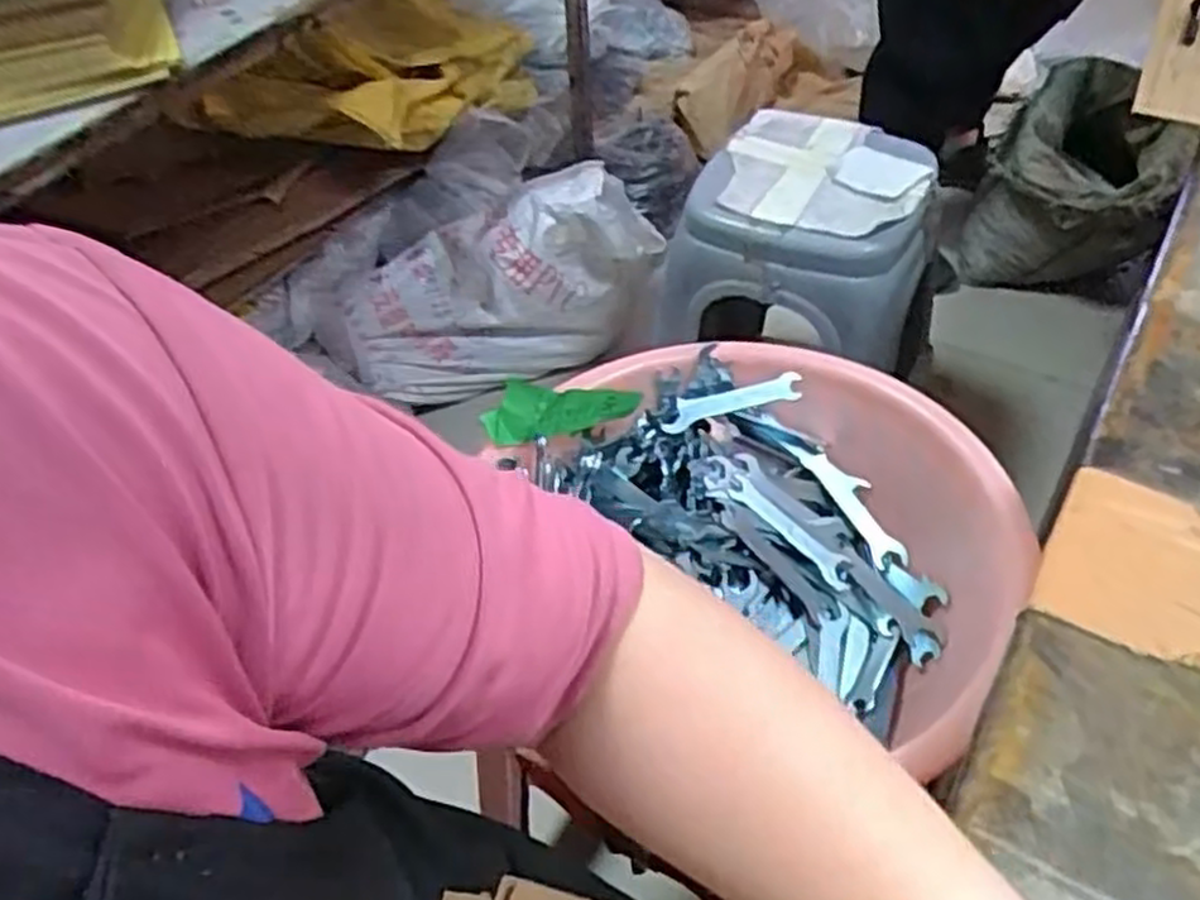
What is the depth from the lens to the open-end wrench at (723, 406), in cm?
70.6
